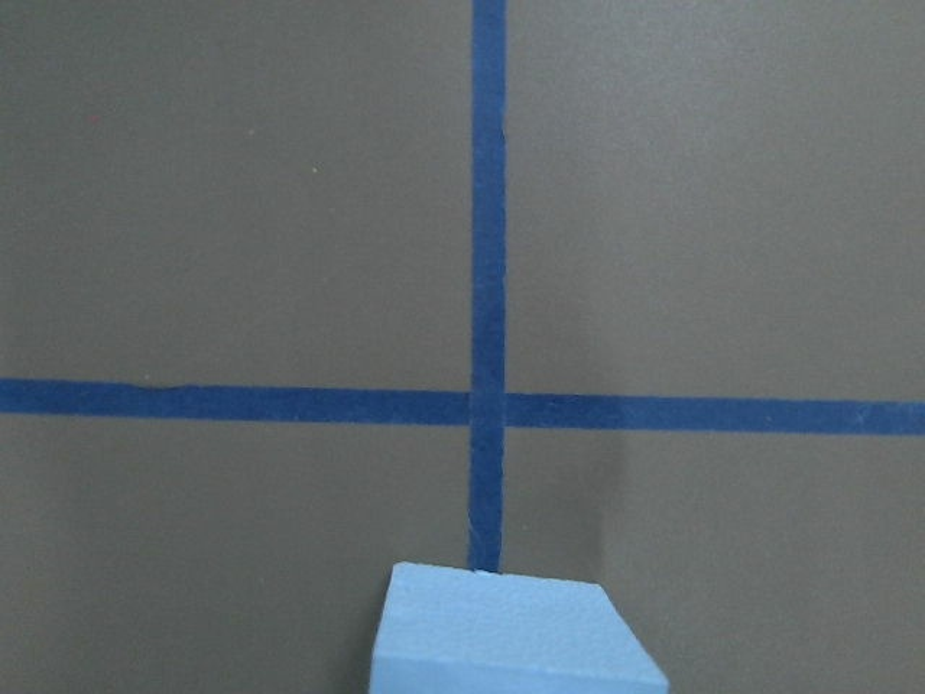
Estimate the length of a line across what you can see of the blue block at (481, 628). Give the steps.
Real size ≈ 5.9 cm
Edges: (379, 628), (627, 628)
Size in pixels = 627 − 379 = 248 px
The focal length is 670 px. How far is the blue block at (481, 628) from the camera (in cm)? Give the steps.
Depth = focal length × real size ÷ size in pixels = 670 × 5.9 ÷ 248 = 15.9 cm
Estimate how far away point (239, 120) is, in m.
0.195
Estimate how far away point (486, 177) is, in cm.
19.6
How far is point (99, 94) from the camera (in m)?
0.194
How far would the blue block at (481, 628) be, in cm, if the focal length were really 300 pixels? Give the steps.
Depth = focal length × real size ÷ size in pixels = 300 × 5.9 ÷ 248 = 7.1 cm
